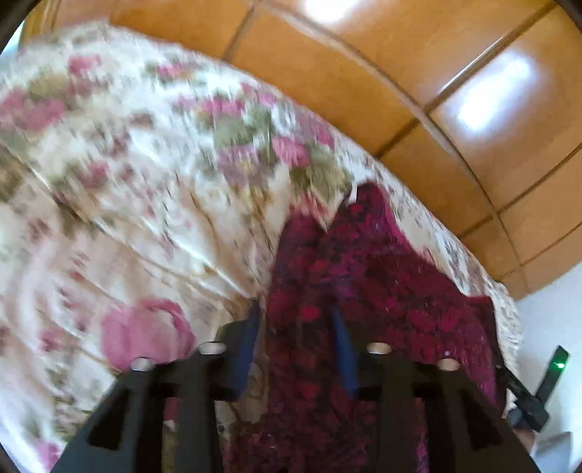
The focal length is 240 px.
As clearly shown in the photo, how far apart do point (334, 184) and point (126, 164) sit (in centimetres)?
23.0

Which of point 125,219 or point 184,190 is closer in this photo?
point 125,219

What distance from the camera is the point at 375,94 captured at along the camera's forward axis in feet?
1.27

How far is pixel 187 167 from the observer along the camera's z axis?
7.13 inches

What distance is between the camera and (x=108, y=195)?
12.8 cm

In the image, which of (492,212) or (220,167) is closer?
(220,167)

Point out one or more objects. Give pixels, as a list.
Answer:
- green light (560, 365)

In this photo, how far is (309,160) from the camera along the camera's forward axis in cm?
28.1

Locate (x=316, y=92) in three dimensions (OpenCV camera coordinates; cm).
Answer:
(5.0, -29.0, 41.0)

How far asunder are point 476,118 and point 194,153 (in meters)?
0.54

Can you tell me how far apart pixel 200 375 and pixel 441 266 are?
1.356 ft

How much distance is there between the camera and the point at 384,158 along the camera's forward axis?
48.6 cm

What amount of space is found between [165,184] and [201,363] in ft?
0.46

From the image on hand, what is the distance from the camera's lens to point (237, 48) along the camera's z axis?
1.166 ft

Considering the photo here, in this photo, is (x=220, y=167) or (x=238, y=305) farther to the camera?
(x=220, y=167)

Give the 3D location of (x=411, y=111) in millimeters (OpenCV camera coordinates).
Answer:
(246, -261, 390)

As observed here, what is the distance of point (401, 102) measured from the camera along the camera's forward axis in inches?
15.11

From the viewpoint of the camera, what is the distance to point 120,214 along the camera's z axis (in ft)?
0.42
